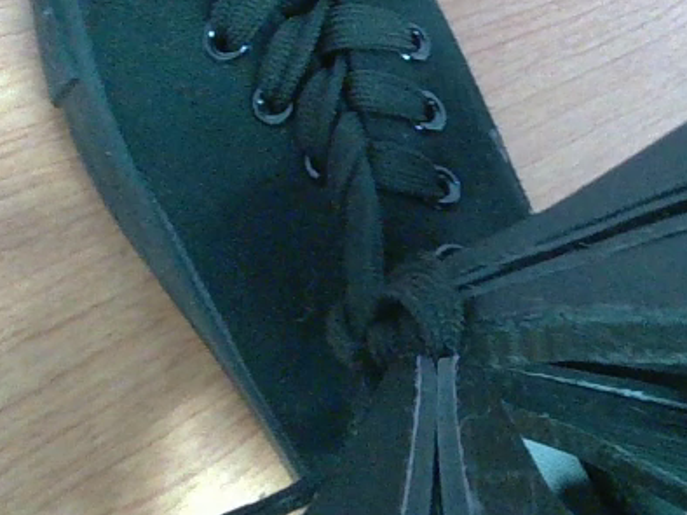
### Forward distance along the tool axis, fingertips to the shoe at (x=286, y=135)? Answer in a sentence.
That'd be 6 centimetres.

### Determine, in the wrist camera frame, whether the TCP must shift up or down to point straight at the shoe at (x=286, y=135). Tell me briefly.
Up, in the camera frame.

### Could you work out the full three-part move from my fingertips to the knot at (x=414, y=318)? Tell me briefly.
0 centimetres left, 1 centimetre up and 1 centimetre forward.

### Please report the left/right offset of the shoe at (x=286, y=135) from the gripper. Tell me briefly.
Should be 3 centimetres left.

